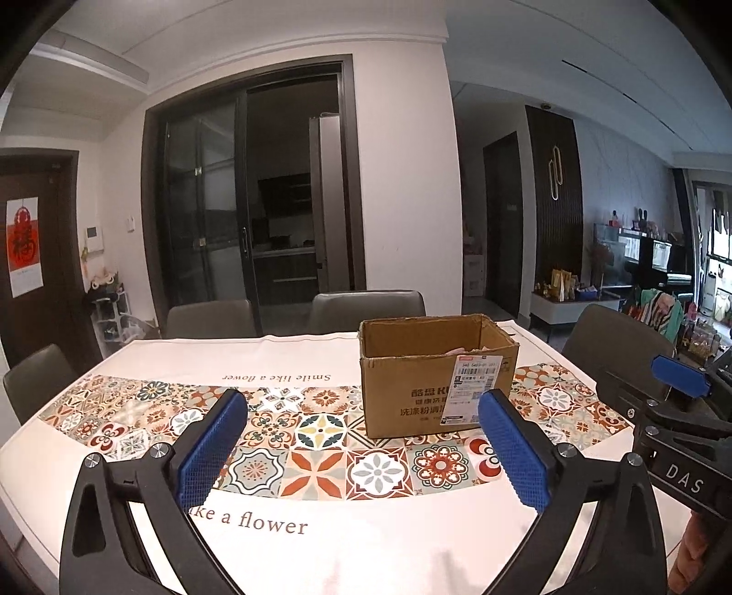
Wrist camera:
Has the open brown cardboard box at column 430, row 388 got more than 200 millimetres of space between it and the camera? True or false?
True
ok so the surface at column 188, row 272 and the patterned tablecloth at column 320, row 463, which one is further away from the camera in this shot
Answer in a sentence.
From the camera's viewpoint, the farther of the surface at column 188, row 272 and the patterned tablecloth at column 320, row 463 is the surface at column 188, row 272.
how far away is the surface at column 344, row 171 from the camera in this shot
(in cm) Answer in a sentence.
From the viewpoint of this photo, the surface at column 344, row 171 is 149.6 centimetres away.
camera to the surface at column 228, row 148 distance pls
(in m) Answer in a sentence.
Looking through the camera, the surface at column 228, row 148 is about 1.454 metres away.
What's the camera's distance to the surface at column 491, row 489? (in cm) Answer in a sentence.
The range from the camera to the surface at column 491, row 489 is 28.7 centimetres.
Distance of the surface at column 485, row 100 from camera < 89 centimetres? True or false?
False
